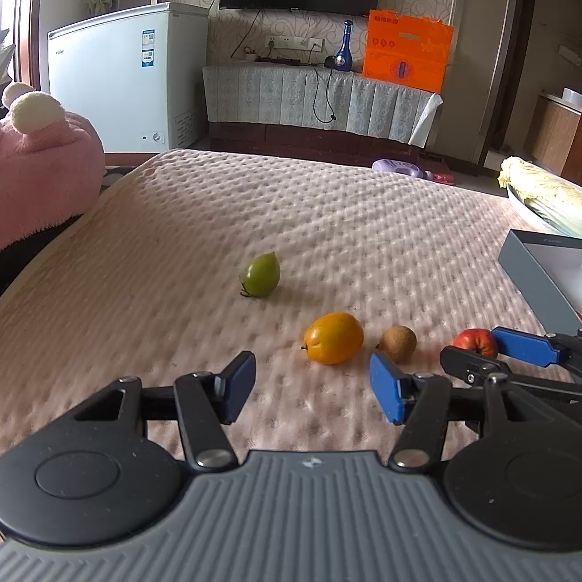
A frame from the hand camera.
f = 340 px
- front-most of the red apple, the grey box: The red apple.
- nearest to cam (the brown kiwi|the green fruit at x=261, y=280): The brown kiwi.
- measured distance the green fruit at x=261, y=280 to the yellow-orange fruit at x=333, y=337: 0.076 meters.
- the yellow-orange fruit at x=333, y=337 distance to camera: 0.204 meters.
